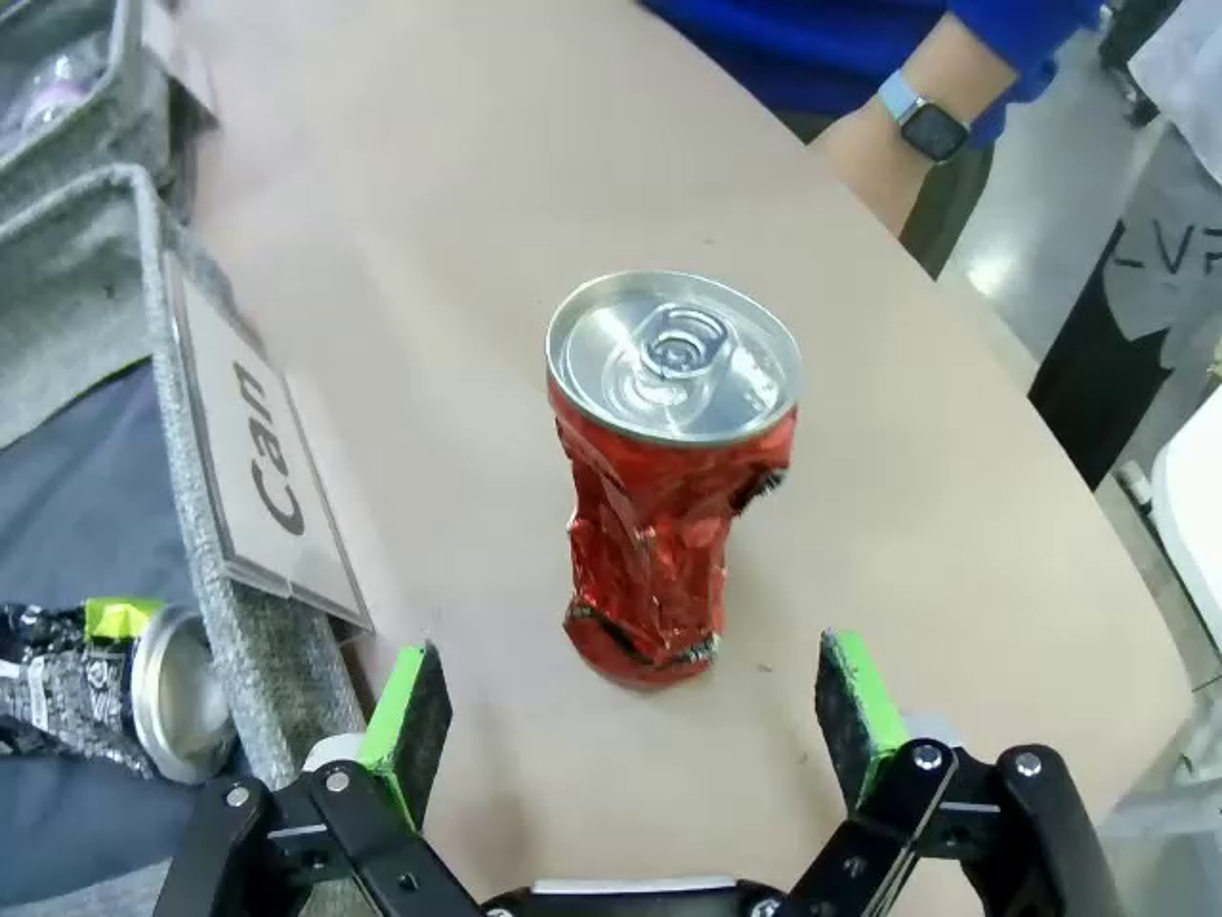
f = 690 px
(1) 100 millimeters of clearance, enough for the upright red can?
Solution: Yep.
(2) Estimate depth: the upright red can. (Unit: mm)
Solution: About 124 millimeters.
